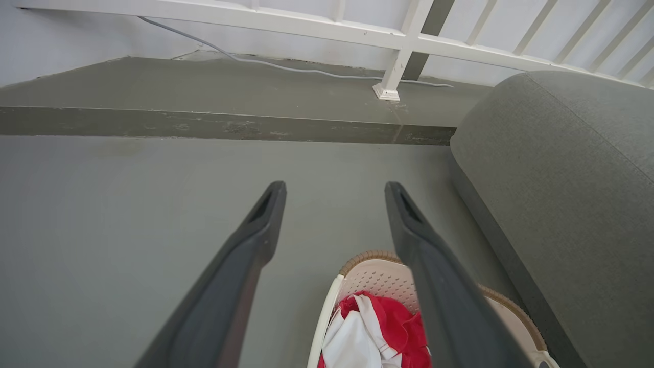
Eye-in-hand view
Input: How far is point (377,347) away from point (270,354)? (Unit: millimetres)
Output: 154 mm.
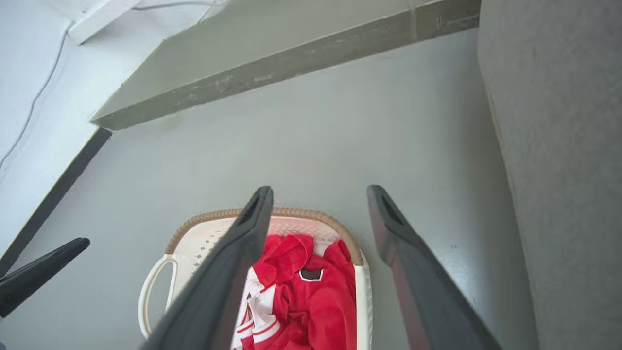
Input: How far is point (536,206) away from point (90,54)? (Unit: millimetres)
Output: 1021 mm.
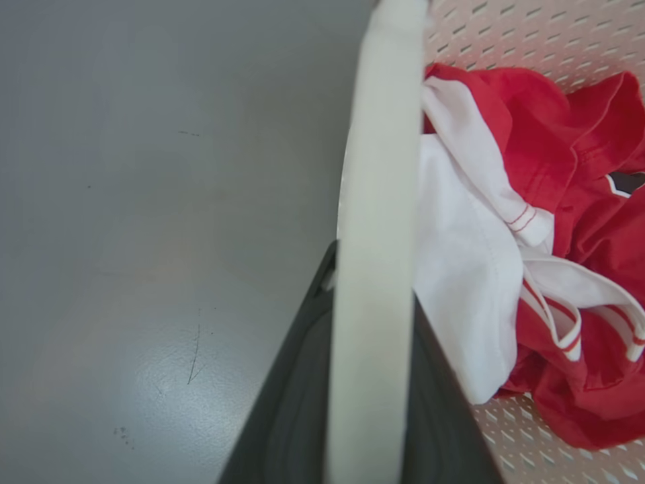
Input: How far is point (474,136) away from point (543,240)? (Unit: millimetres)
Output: 55 mm.
